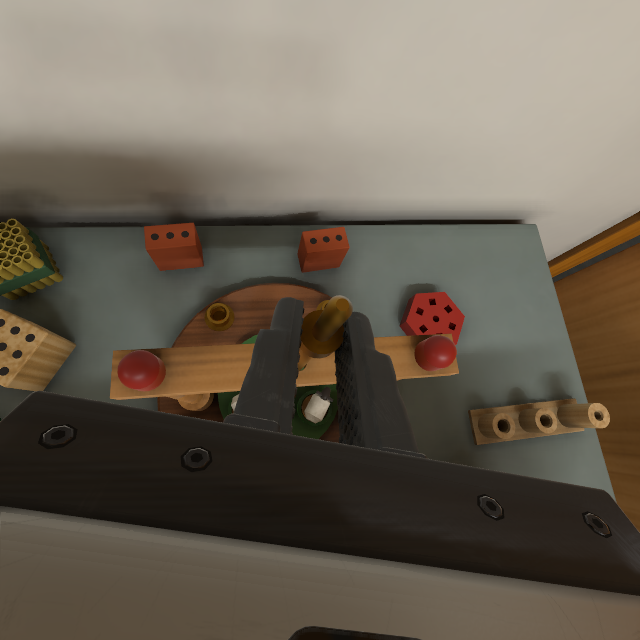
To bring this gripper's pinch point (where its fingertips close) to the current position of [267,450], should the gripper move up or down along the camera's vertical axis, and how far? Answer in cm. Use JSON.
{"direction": "down", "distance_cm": 2.0}

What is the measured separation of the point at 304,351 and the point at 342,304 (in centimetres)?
4.3

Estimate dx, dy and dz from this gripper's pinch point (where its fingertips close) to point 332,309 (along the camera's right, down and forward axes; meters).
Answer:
(0.004, -0.005, -0.045)

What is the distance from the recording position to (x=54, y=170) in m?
0.352

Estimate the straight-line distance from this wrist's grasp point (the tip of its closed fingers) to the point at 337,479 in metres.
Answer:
0.097

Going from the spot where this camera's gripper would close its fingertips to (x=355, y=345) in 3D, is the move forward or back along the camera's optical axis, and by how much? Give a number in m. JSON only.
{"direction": "back", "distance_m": 0.028}

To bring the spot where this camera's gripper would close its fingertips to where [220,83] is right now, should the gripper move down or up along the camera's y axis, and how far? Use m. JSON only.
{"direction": "up", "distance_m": 0.189}

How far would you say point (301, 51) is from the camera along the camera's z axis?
0.262m

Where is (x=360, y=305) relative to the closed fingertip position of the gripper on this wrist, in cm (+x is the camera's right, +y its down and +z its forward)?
(5.1, -2.0, 29.4)

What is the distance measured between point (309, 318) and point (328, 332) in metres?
0.019

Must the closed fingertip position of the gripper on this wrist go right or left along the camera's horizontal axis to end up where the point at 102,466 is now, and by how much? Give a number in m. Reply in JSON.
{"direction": "left", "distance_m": 0.031}

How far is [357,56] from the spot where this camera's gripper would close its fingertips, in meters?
0.236

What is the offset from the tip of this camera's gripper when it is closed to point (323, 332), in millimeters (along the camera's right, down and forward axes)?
(1, 2, -27)

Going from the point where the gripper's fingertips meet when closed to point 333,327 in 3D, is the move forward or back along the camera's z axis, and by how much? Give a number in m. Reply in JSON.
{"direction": "back", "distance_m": 0.035}

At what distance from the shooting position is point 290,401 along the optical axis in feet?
0.302

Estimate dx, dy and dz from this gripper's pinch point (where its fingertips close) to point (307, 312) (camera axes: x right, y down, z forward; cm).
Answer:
(-1.4, -1.1, 25.9)

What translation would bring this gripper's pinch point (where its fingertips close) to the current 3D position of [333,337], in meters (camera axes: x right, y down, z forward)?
(0.005, 0.005, -0.013)

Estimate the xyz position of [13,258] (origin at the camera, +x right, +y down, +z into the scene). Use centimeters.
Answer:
(-29.4, -5.9, 34.0)

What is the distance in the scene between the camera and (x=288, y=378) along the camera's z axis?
100mm
